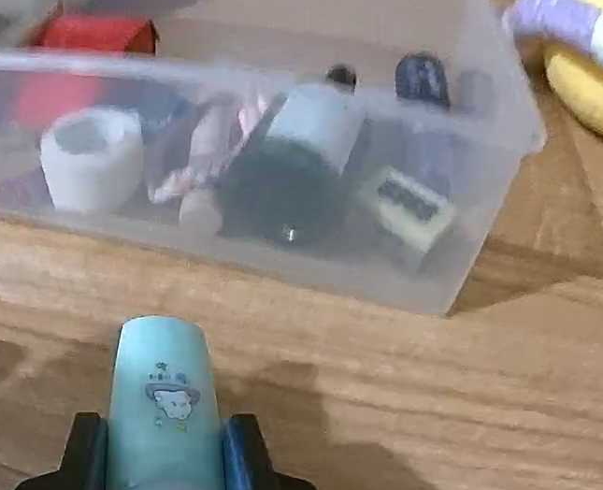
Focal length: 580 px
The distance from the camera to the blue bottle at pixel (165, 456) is 106 mm.
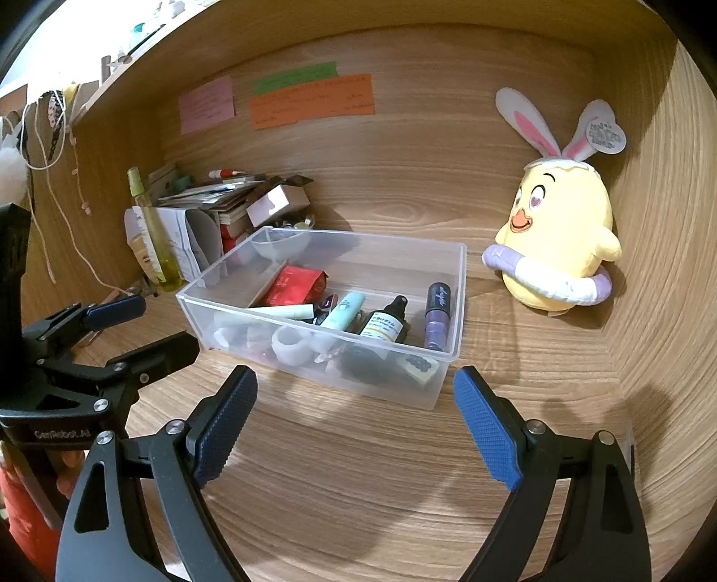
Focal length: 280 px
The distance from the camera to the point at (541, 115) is 239 mm.
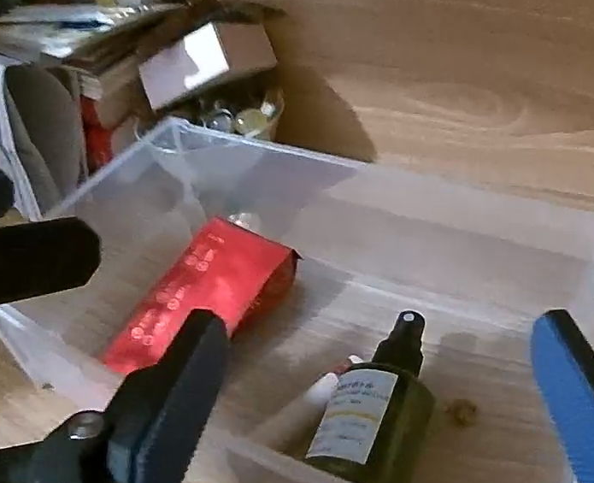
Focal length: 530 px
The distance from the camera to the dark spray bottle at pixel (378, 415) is 191 mm.
